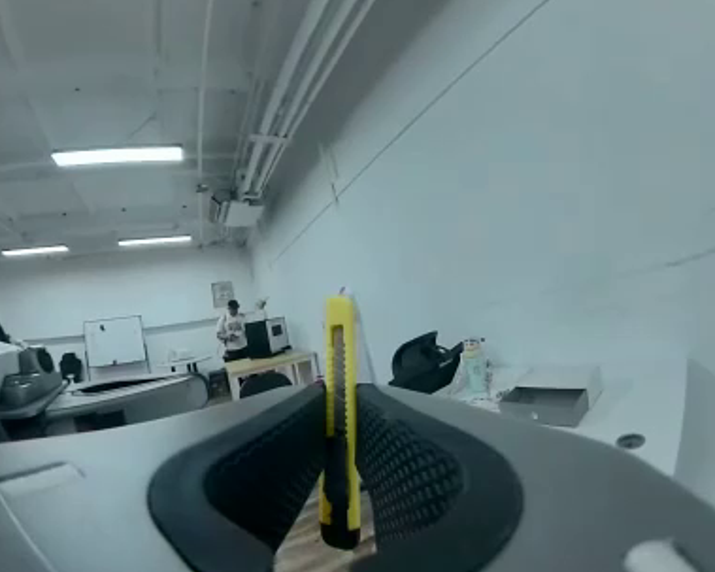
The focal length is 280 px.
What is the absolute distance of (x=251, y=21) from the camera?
5.706 ft

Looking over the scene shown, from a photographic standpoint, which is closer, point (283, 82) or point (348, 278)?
point (283, 82)

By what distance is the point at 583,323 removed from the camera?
3.027 ft

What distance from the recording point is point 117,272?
5.018 metres

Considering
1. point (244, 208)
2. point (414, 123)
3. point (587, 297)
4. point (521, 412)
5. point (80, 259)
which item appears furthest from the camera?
point (80, 259)

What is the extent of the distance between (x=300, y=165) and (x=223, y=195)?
148.3 centimetres

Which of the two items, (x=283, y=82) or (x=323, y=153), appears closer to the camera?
(x=283, y=82)

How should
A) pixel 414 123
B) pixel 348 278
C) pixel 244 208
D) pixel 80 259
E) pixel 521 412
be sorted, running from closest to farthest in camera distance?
pixel 521 412 < pixel 414 123 < pixel 348 278 < pixel 244 208 < pixel 80 259

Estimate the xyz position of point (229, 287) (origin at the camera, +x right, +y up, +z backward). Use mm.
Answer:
(-2977, -93, -6218)

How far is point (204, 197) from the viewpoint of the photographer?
4.045 metres

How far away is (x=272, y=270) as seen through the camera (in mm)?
4801

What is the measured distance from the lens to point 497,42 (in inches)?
36.08

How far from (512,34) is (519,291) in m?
1.117

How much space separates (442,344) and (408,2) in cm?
210.0

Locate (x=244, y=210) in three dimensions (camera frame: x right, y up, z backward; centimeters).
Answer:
(-172.4, 112.6, -398.0)

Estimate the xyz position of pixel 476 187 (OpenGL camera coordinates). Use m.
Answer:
(0.567, 0.450, -1.232)

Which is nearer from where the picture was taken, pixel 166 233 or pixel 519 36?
pixel 519 36

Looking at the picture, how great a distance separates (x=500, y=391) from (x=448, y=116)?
1294 millimetres

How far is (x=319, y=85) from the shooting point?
168.5cm

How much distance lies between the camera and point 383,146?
174.8 centimetres

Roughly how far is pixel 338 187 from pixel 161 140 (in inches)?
101.49

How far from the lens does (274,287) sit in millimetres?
4894

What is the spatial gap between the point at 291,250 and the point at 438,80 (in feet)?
9.575
